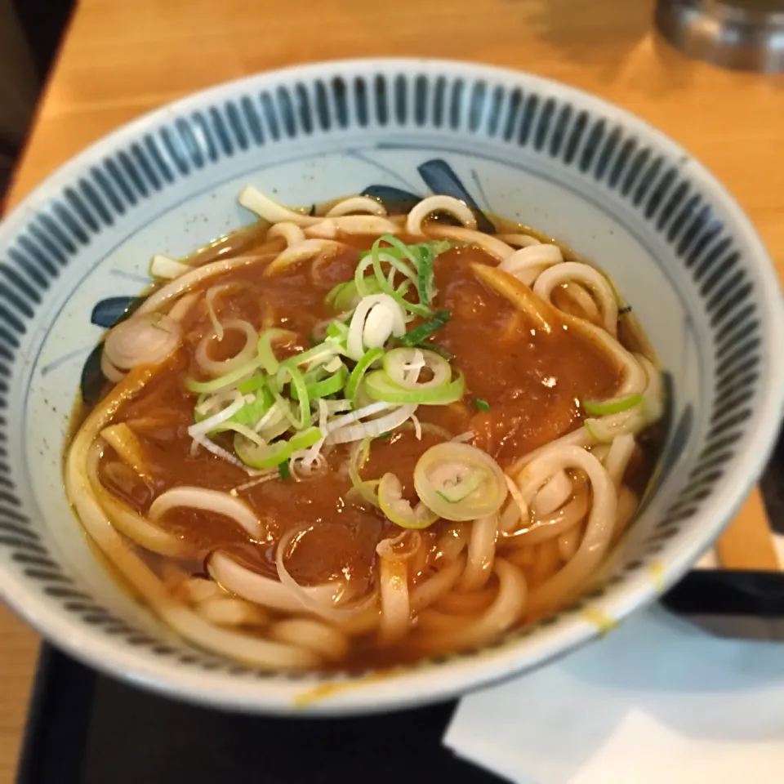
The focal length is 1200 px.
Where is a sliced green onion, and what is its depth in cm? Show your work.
Location: (412, 395)
Endpoints: (363, 387), (464, 394)
Size in pixels = sqrt((464 - 363)^2 + (394 - 387)^2) = 101 px
Real size ≈ 2.5 cm
Depth = focal length * real size / size in pixels = 1200 * 2.5 / 101 = 29.7 cm
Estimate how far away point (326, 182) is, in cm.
35.3
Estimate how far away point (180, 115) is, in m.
0.328
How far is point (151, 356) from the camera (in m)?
0.324
